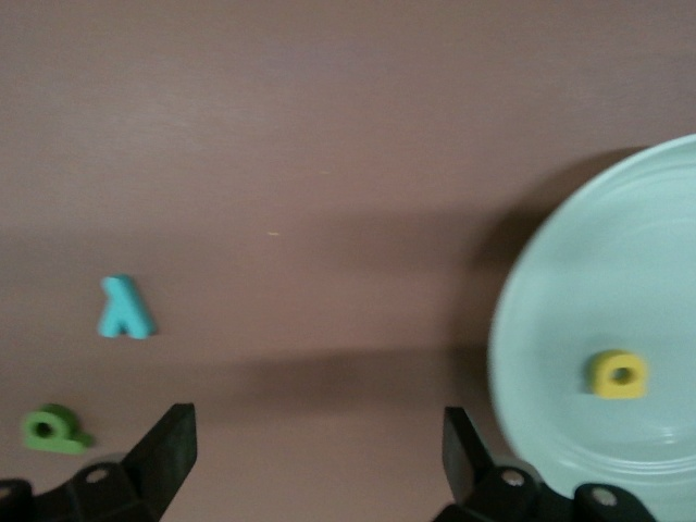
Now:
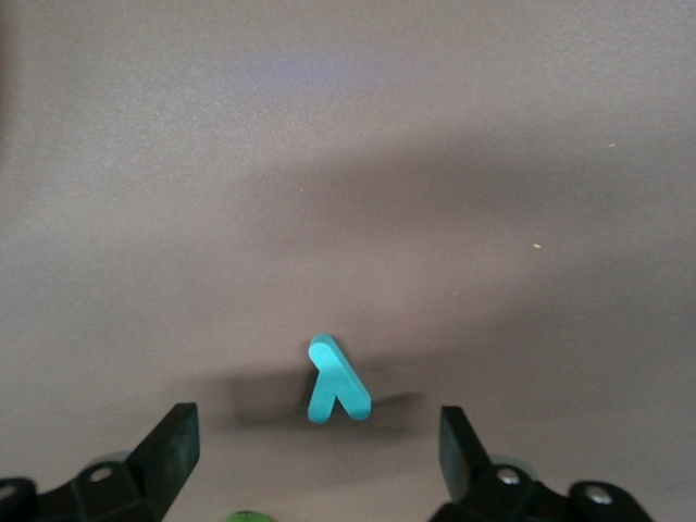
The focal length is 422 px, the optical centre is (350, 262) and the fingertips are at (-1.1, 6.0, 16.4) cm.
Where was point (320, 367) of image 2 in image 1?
[112, 296]
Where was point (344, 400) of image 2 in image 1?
[130, 324]
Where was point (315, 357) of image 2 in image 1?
[110, 288]
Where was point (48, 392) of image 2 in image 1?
out of view
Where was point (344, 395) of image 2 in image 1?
[130, 320]
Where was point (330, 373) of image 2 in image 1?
[120, 303]
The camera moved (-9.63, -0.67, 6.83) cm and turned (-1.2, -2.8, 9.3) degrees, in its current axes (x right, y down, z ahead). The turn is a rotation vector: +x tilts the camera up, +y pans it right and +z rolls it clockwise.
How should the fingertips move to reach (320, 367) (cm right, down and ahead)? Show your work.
Same point in image 1: (112, 296)
Lens distortion: small
Corrected for the turn = (112, 296) rotated by (1.2, 2.8, -9.3) degrees = (146, 322)
Parallax in x = 146 - 320 = -174 px
Pixels from centre = 146 - 350 = -204 px
Depth = (focal length · move right - pixels from centre · move ahead) / parallax = (422 · (-9.63) - (-204) · 6.83) / (-174) = (-4063.86 - (-1393.32)) / (-174) = -2670.54 / (-174) = 15.3 cm
Right of the camera = (x - centre x) · depth / focal length = (320 - 350) · 15.3 / 422 = -1.1 cm
Down from the camera = (y - centre y) · depth / focal length = (367 - 262) · 15.3 / 422 = 3.8 cm
Offset = (right, down, depth) - fingertips = (-1.1, 3.8, 15.3) - (-1.1, 6.0, 16.4) = (0.0, -2.2, -1.1) cm
Between the fingers? no
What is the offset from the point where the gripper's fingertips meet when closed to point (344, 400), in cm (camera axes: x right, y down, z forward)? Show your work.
Same point in image 1: (130, 324)
Lens distortion: small
Corrected for the turn = (130, 324) rotated by (1.2, 2.8, -9.3) degrees = (168, 346)
Parallax in x = 168 - 344 = -176 px
Pixels from centre = 168 - 350 = -182 px
Depth = (focal length · move right - pixels from centre · move ahead) / parallax = (422 · (-9.63) - (-182) · 6.83) / (-176) = (-4063.86 - (-1243.06)) / (-176) = -2820.8 / (-176) = 16.0 cm
Right of the camera = (x - centre x) · depth / focal length = (344 - 350) · 16.0 / 422 = -0.2 cm
Down from the camera = (y - centre y) · depth / focal length = (400 - 262) · 16.0 / 422 = 5.2 cm
Offset = (right, down, depth) - fingertips = (-0.2, 5.2, 16.0) - (-1.1, 6.0, 16.4) = (0.9, -0.8, -0.4) cm
Between the fingers? yes
